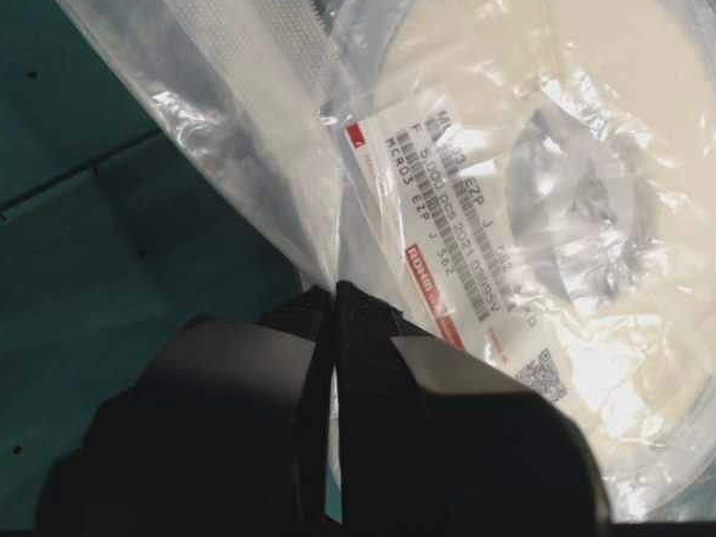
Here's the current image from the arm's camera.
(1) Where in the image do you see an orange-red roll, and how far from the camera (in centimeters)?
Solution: Not found
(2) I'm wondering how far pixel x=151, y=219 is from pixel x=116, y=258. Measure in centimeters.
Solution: 1.0
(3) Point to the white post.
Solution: White post not found
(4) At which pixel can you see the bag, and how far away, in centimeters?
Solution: x=262, y=166, 17.0 cm
